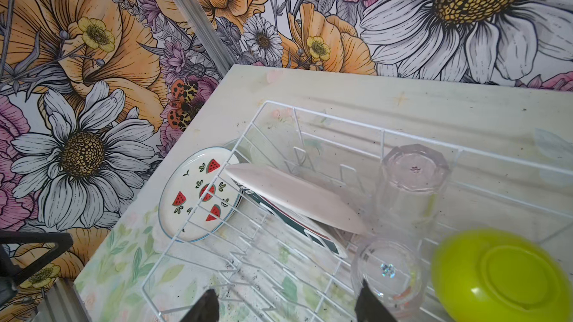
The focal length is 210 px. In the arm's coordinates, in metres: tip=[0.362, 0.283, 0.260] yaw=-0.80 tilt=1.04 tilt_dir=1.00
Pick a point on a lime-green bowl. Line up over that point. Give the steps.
Lime-green bowl: at (504, 286)
Where the gripper would land: (350, 308)
Error right in the image ≈ 0.147 m
Error up in the image ≈ 0.013 m
Image right, in the arm's axes = (cos(yaw), sin(yaw)) = (cos(-0.80), sin(-0.80)) = (0.697, -0.717)
Image up, in the arm's axes = (-sin(yaw), cos(yaw)) = (0.717, 0.697)
Move = error right × image right + error up × image up = 0.147 × (0.697, -0.717) + 0.013 × (0.717, 0.697) = (0.112, -0.096) m
New position = tip + move = (0.362, 0.283) + (0.112, -0.096) = (0.474, 0.187) m
Length of the move = √(0.112² + (-0.096)²) = 0.148 m
Already lined up (within 0.02 m)? 0.148 ≥ 0.02, so no
